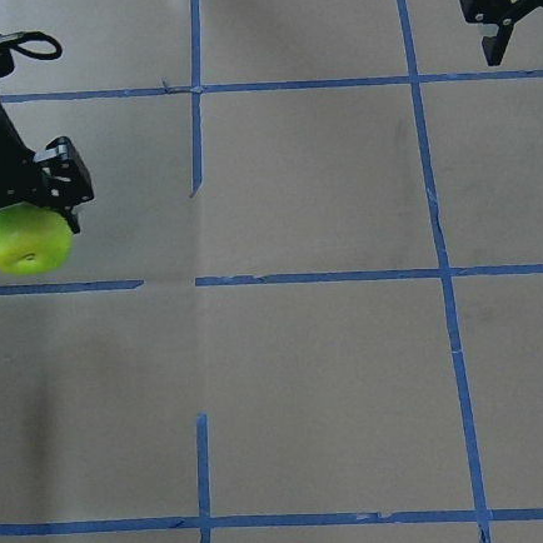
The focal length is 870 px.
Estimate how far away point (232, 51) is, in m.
1.00
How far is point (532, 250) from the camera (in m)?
0.88
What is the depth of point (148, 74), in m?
0.99
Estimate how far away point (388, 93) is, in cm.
96.5
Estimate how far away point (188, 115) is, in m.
0.97
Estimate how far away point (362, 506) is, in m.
0.78
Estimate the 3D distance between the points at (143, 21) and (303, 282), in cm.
38.3
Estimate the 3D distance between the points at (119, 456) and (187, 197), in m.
0.28
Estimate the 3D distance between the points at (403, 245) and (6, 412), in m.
0.43
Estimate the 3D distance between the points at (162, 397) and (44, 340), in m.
0.13
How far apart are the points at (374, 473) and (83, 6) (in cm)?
63.4
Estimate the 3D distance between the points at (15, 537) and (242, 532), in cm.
20.4
